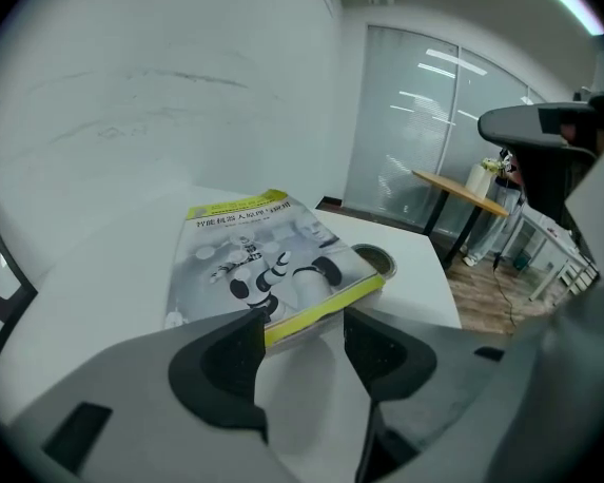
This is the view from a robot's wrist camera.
does the spot at pixel <199, 122> sit further than 21 cm away from the lens
Answer yes or no.
Yes
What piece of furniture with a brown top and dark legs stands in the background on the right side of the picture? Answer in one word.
Table
Estimate, in the real 3D scene, the distance from the spot at pixel <352, 335> to the spot at pixel <371, 332>.
Around 2.0 cm
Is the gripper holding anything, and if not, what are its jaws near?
The gripper does not clearly hold anything, but its open jaws are near the front edge of the book.
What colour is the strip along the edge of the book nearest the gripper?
The strip along that edge is yellow.
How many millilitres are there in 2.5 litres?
There are 2500 millilitres in 2.5 litres.
how far is the book @ <253, 257> from the spot at pixel <375, 104> in real life
Around 218.3 cm
What's the depth of the book @ <253, 257> in this frame?
Around 17.4 cm
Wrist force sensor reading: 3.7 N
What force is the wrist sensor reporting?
The wrist sensor is reporting a force of 3.7 N.
